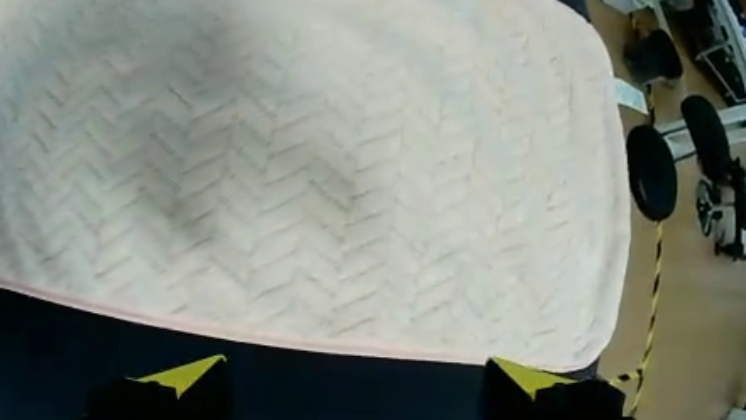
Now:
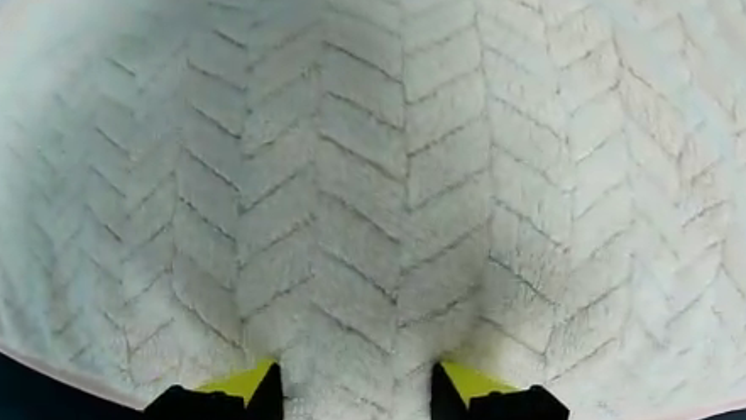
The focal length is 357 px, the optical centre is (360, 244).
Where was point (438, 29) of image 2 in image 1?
[381, 134]
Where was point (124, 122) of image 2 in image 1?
[180, 137]
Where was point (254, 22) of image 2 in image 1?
[280, 99]
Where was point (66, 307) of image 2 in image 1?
[111, 256]
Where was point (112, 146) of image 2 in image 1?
[169, 151]
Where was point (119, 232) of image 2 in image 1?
[172, 211]
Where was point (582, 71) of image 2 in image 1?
[453, 169]
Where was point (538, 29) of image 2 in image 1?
[436, 141]
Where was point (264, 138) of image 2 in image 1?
[280, 176]
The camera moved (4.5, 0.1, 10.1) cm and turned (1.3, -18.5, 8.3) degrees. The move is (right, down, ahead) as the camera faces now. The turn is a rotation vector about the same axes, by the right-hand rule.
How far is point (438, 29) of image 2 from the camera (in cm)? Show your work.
In image 1: (381, 134)
Lens distortion: too large to triangulate
Estimated depth ≈ 10.1 cm
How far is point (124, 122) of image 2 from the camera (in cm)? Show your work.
In image 1: (180, 137)
Lens distortion: too large to triangulate
Estimated depth ≈ 11.5 cm
